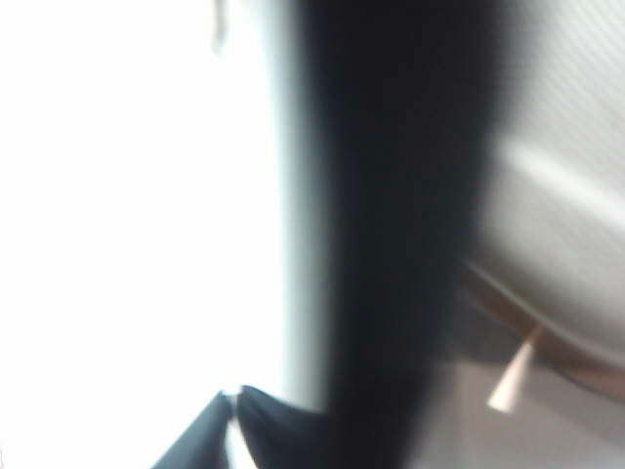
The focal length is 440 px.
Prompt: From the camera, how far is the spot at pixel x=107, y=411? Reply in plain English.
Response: Close to 228 mm.

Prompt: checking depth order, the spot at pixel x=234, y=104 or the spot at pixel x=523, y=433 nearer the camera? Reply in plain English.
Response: The spot at pixel x=523, y=433.

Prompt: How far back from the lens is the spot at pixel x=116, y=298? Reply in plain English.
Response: I'd estimate 229 mm.

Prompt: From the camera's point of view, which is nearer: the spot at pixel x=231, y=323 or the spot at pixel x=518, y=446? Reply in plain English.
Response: the spot at pixel x=518, y=446

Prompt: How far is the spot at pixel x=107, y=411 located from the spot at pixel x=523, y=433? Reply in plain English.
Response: Somewhere around 202 mm.

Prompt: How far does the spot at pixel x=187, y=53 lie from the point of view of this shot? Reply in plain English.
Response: The spot at pixel x=187, y=53 sits about 205 mm away.

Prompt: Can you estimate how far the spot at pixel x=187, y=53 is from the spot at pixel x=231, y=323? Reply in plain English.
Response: Roughly 125 mm in a straight line.

